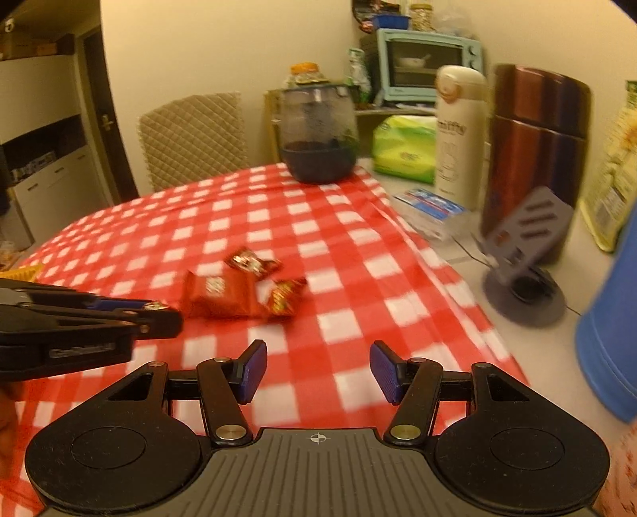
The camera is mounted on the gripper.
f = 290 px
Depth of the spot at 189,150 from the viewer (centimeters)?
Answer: 102.1
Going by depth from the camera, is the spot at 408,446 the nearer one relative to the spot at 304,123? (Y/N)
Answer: Y
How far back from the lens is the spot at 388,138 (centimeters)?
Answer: 45.5
